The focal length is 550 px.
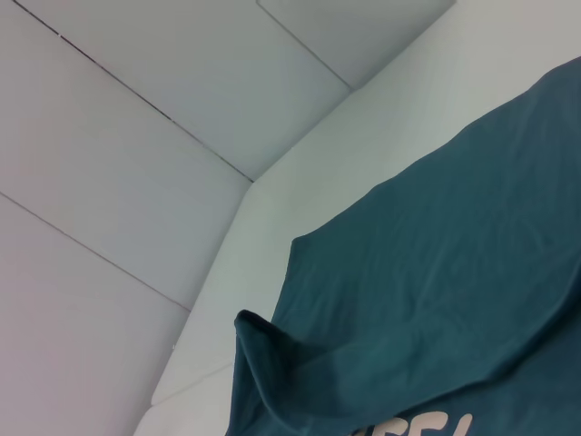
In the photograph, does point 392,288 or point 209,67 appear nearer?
point 392,288

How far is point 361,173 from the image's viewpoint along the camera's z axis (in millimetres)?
809

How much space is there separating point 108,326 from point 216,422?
1.423 ft

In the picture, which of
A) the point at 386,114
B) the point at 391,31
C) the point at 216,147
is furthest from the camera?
the point at 216,147

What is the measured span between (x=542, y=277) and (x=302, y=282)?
0.385 meters

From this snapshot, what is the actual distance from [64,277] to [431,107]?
72.5cm

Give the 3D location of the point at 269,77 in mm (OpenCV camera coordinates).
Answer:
(-55, -295, 1144)

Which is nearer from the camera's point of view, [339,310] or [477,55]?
[339,310]

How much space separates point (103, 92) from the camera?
4.008ft

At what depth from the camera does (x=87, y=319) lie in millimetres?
1026

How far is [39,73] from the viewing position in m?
1.147

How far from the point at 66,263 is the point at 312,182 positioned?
19.31 inches

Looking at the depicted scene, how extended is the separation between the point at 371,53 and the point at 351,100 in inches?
3.82

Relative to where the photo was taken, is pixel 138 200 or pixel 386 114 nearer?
pixel 386 114

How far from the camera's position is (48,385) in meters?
0.934

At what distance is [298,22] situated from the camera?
3.400 feet

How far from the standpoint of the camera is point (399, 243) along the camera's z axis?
0.586m

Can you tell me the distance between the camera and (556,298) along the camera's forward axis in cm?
36.8

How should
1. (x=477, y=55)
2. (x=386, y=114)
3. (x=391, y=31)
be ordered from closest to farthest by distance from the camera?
(x=477, y=55), (x=386, y=114), (x=391, y=31)

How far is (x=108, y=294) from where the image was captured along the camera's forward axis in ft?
3.515

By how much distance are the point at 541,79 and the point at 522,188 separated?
0.491ft

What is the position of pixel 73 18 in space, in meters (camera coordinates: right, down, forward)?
(-0.460, -0.415, 1.149)

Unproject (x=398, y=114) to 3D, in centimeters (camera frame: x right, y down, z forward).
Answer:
(15.4, -15.8, 83.2)
